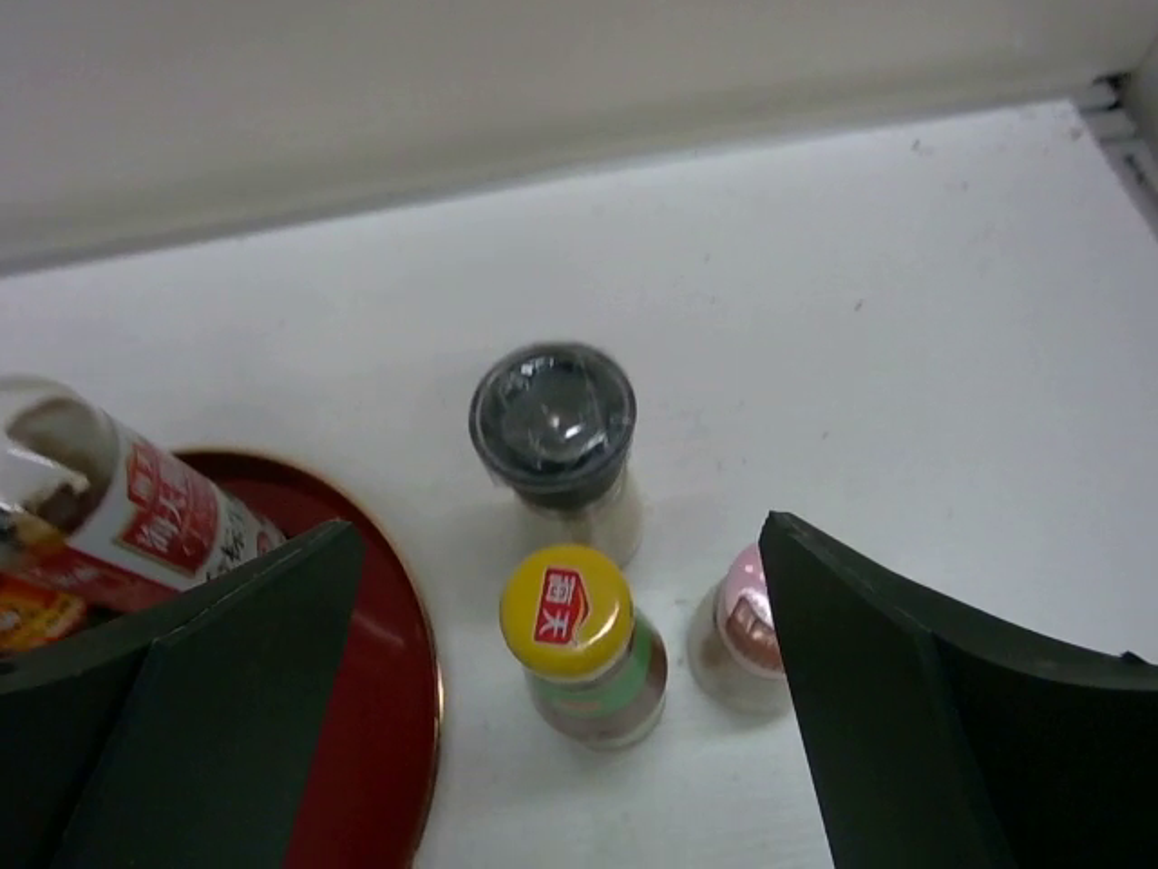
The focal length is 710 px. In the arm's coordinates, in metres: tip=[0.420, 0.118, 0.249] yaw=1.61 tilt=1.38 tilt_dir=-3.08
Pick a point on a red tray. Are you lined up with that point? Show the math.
Red tray: pixel (364, 810)
Spot straight below the gripper: (577, 578)
Error right in the image: about -0.125 m
Error up in the image: about -0.046 m
Image right, in the arm's axes = (cos(yaw), sin(yaw)) = (cos(1.61), sin(1.61)) = (-0.039, 0.999)
Image up, in the arm's axes = (-sin(yaw), cos(yaw)) = (-0.999, -0.039)
Move = error right * image right + error up * image up = -0.125 * (-0.039, 0.999) + (-0.046) * (-0.999, -0.039) = (0.051, -0.123) m
Target = tip + move = (0.420, 0.118) + (0.051, -0.123) = (0.471, -0.005) m
Distance to move = sqrt(0.051^2 + (-0.123)^2) = 0.133 m
Lined up (within 0.02 m)? 0.133 >= 0.02, so no
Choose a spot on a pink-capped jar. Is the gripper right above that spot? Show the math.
Pink-capped jar: pixel (733, 647)
Spot straight below the gripper: (577, 578)
Error right in the image: about 0.044 m
Error up in the image: about 0.004 m
Image right, in the arm's axes = (cos(yaw), sin(yaw)) = (cos(1.61), sin(1.61)) = (-0.039, 0.999)
Image up, in the arm's axes = (-sin(yaw), cos(yaw)) = (-0.999, -0.039)
Move = error right * image right + error up * image up = 0.044 * (-0.039, 0.999) + 0.004 * (-0.999, -0.039) = (-0.006, 0.044) m
Target = tip + move = (0.420, 0.118) + (-0.006, 0.044) = (0.414, 0.162) m
Distance to move = sqrt((-0.006)^2 + 0.044^2) = 0.044 m
Lined up (within 0.02 m)? 0.044 >= 0.02, so no
